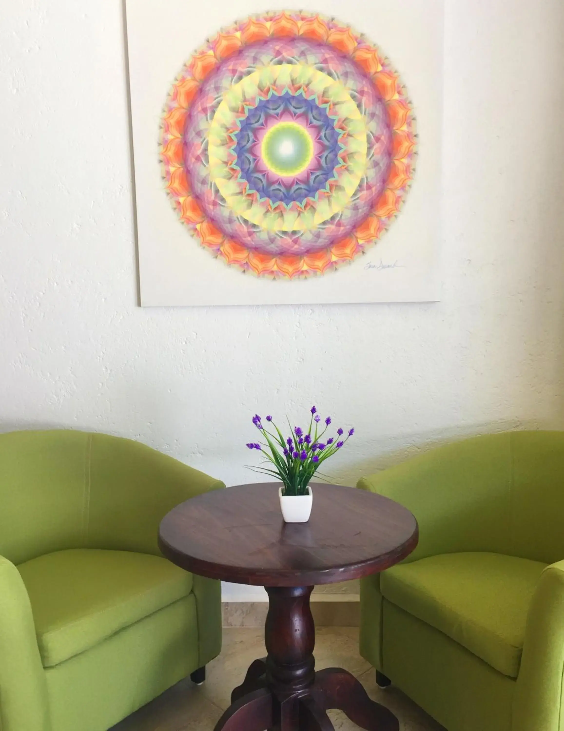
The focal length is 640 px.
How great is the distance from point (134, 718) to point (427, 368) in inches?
62.4

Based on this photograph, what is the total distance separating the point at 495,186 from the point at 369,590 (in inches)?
59.3

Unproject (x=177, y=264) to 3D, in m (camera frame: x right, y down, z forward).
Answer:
(-0.40, -0.38, 2.42)

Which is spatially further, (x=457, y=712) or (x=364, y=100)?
(x=364, y=100)

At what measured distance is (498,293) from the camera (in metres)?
2.40

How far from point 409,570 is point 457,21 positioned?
6.25 ft

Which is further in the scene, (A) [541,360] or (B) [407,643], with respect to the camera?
(A) [541,360]

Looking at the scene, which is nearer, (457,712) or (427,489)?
(457,712)

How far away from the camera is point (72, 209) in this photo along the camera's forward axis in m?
2.44

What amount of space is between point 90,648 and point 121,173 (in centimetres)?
164

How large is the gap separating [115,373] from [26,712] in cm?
125

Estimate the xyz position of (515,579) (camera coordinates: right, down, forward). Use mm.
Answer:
(698, 638, 1904)

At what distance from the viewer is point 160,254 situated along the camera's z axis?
7.92ft

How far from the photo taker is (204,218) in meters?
2.40

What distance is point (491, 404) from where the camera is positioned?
8.05ft

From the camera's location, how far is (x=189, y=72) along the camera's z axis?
2.33 m

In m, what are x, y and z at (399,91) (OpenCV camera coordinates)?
(0.43, -0.99, 2.31)

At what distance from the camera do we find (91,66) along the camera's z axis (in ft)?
7.74

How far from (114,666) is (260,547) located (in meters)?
0.62

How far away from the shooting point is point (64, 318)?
2.49 meters

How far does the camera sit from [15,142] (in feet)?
7.91
